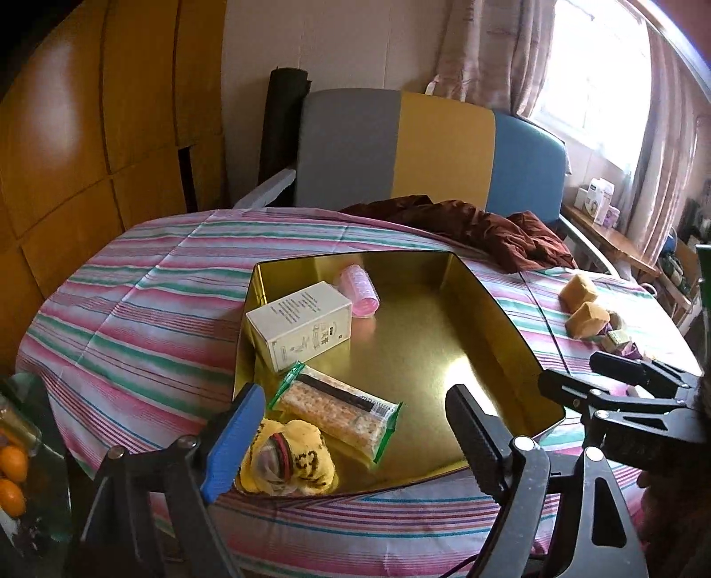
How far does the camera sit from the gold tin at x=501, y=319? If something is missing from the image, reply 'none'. 0.278 meters.
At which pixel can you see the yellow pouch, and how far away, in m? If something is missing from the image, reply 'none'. x=295, y=463, 0.152 meters
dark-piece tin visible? No.
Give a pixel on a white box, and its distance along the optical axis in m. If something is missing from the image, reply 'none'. x=302, y=328, 0.251 meters
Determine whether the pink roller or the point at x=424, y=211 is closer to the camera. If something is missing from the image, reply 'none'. The pink roller.
